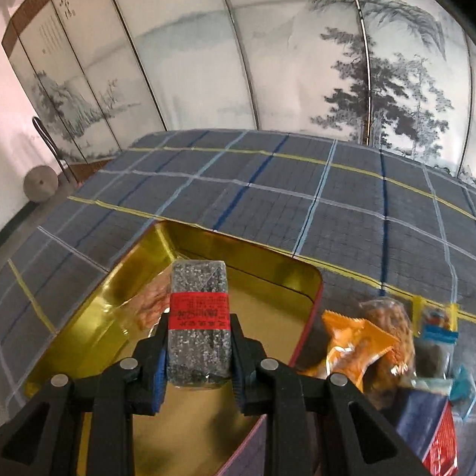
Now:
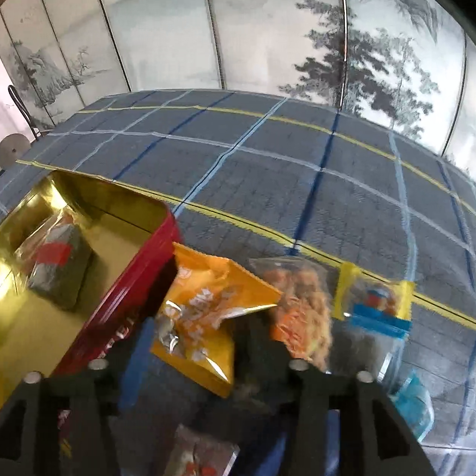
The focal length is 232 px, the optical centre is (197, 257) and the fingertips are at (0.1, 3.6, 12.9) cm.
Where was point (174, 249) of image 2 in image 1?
[323, 313]
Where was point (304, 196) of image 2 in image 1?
[380, 245]
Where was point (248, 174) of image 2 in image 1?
[336, 227]
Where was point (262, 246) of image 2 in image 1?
[363, 290]
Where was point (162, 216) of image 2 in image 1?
[317, 283]
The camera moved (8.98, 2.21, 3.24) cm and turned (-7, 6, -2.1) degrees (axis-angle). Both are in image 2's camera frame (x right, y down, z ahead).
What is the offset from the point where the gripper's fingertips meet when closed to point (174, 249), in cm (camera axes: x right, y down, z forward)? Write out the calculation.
In image 1: (323, 313)
Lens distortion: too large to triangulate
Depth ≈ 13.9 cm
Right of the camera = (x - centre x) · depth / focal length = (174 - 197) · 13.9 / 232 = -1.4 cm
Down from the camera = (y - centre y) · depth / focal length = (249 - 257) · 13.9 / 232 = -0.5 cm
Offset = (right, down, depth) - fingertips = (-1.4, -0.5, 13.9) - (0.1, 3.6, 12.9) = (-1.5, -4.1, 1.0) cm
Would closing now pinch that exact spot? no
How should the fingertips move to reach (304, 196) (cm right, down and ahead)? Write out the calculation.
In image 1: (380, 245)
Lens distortion: too large to triangulate
Depth ≈ 18.8 cm
Right of the camera ≈ 9.6 cm
Down from the camera ≈ -5.5 cm
Offset = (right, down, depth) - fingertips = (9.6, -5.5, 18.8) - (0.1, 3.6, 12.9) = (9.5, -9.1, 5.9) cm
Would closing now pinch that exact spot? no
